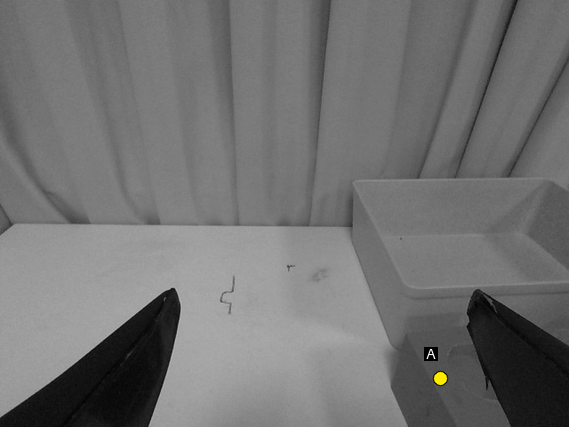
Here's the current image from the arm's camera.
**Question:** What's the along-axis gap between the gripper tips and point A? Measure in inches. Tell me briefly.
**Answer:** Roughly 3.9 inches.

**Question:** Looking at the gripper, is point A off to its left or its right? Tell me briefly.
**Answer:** Should be right.

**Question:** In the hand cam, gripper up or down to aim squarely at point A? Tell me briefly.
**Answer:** Camera frame says down.

